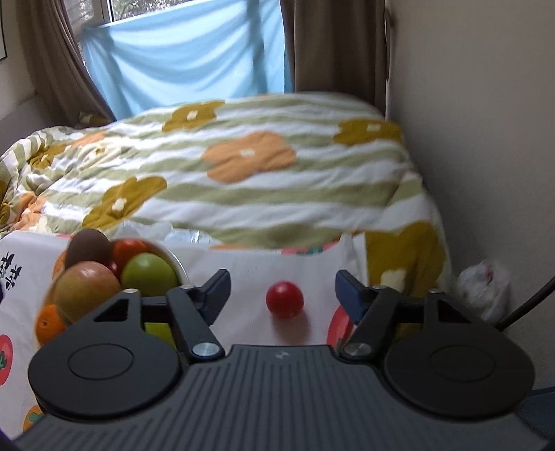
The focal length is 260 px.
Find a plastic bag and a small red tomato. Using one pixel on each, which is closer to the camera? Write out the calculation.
Plastic bag: pixel (482, 285), depth ≈ 45.3 cm
Small red tomato: pixel (284, 296), depth ≈ 20.4 cm
Depths: 20.4 < 45.3
Closer to the camera: small red tomato
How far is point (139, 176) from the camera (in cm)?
73.6
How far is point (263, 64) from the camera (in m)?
1.277
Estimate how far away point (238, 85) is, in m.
1.355
